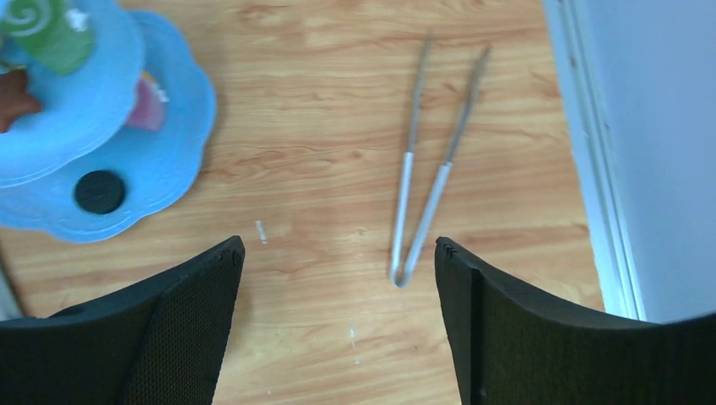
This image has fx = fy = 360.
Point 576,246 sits 41.9 centimetres from the camera.
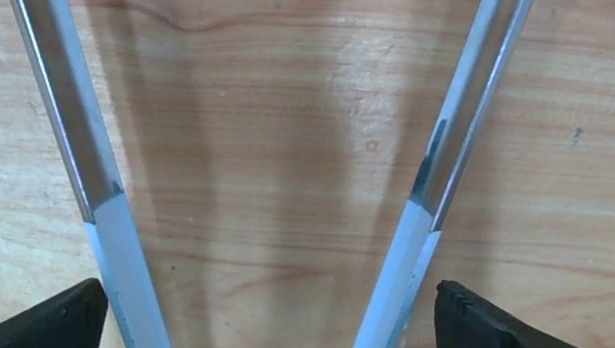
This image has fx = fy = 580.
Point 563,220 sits 15.1 centimetres from the camera.
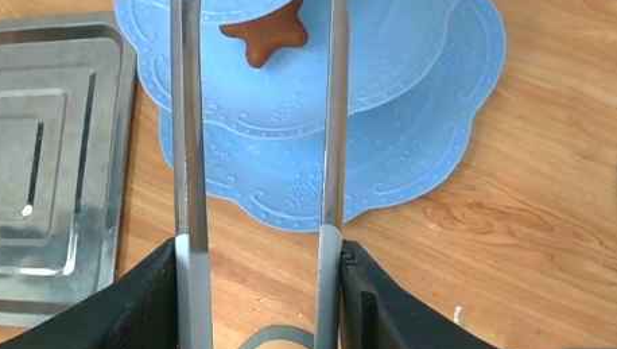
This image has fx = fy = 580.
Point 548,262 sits 37.9 centimetres from the camera.
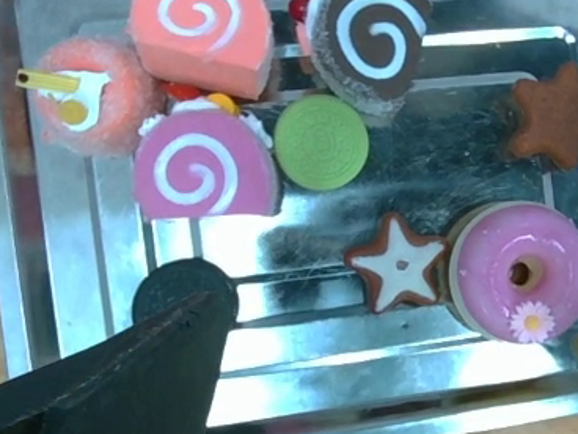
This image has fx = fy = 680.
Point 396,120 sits 33.2 centimetres from the camera.
